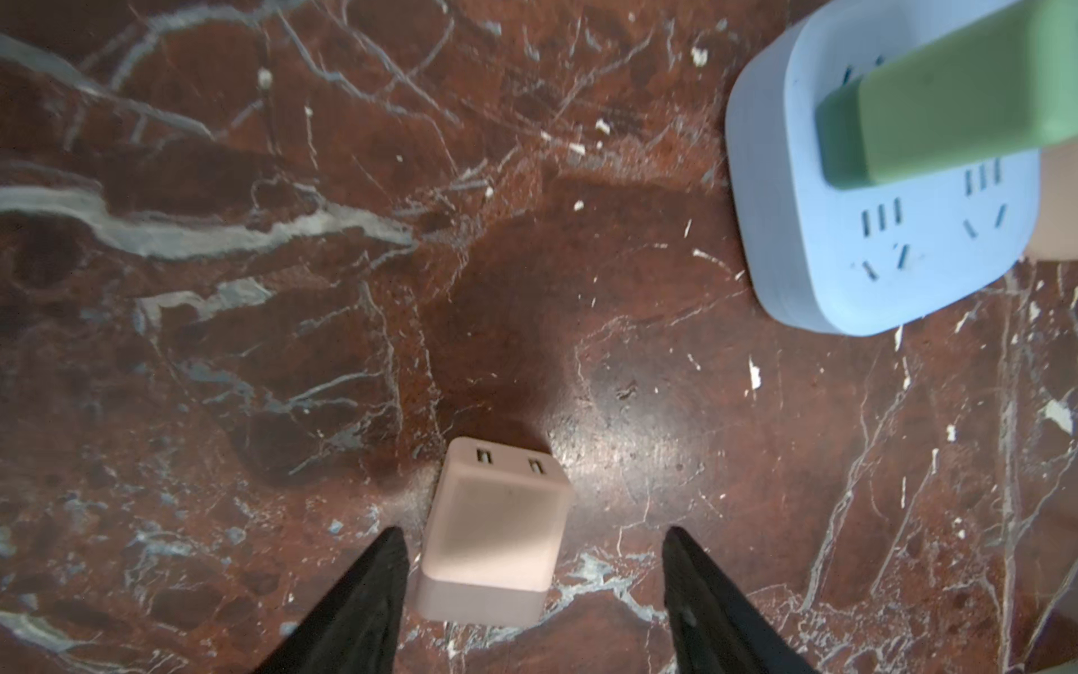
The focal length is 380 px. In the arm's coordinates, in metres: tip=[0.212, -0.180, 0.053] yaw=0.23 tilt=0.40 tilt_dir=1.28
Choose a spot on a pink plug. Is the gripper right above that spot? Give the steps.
Pink plug: at (496, 526)
Where the gripper would land: (519, 507)
Gap right in the picture ≈ -0.007 m
Gap up in the picture ≈ -0.004 m
Picture right, in the arm's axes = (cos(yaw), sin(yaw)) = (cos(0.23), sin(0.23)) = (0.974, 0.228)
Picture up, in the arm's axes = (-sin(yaw), cos(yaw)) = (-0.228, 0.974)
Move = gap right × picture right + gap up × picture up = -0.007 × (0.974, 0.228) + (-0.004) × (-0.228, 0.974) = (-0.006, -0.005) m
Target = tip + move = (0.212, -0.180) + (-0.006, -0.005) = (0.206, -0.185) m
Length of the move = √((-0.006)² + (-0.005)²) = 0.008 m
Lined up (within 0.02 m)? 0.008 < 0.02, so yes
